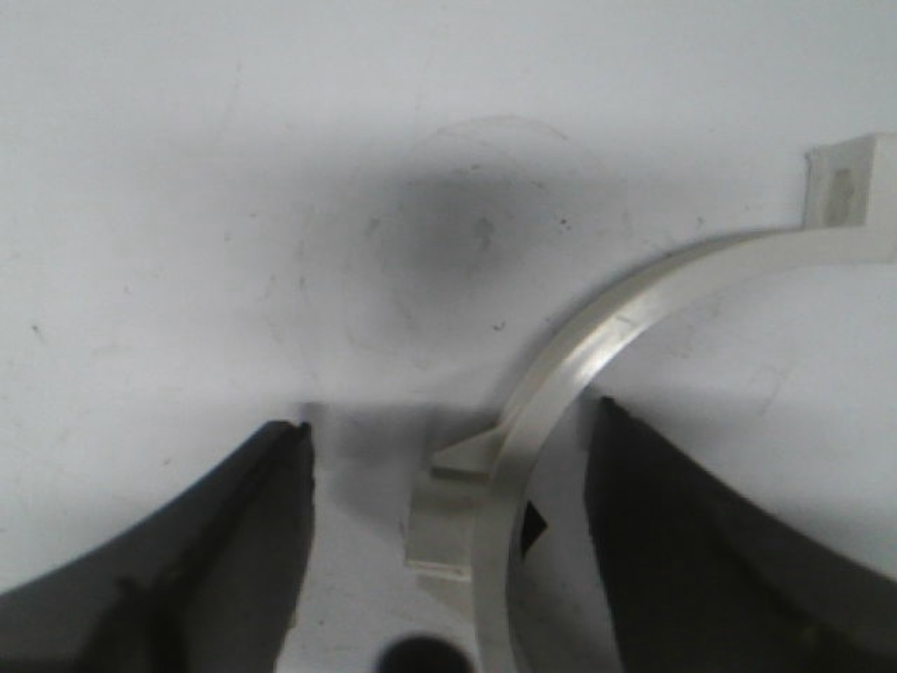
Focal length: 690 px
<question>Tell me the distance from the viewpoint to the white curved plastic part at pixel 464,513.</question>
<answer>Roughly 5 inches</answer>
